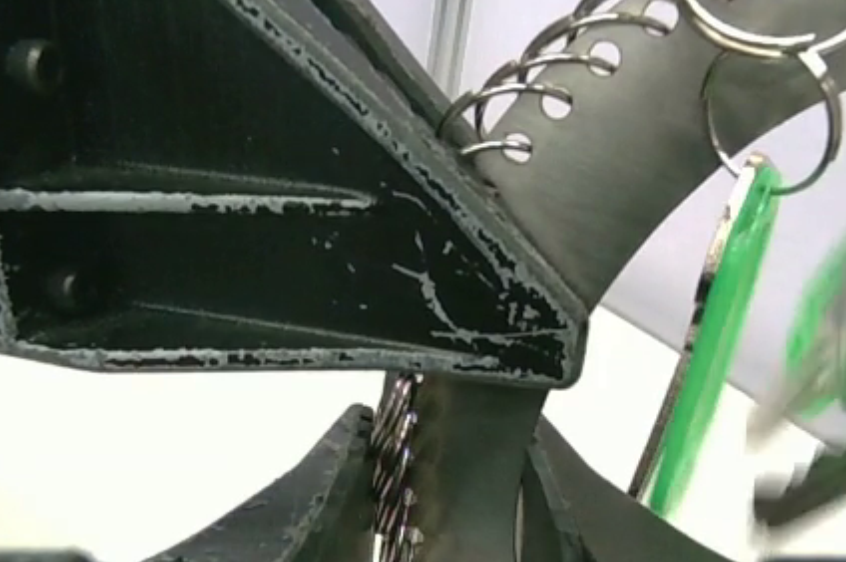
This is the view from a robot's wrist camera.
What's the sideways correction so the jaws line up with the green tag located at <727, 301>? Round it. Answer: 4cm to the right
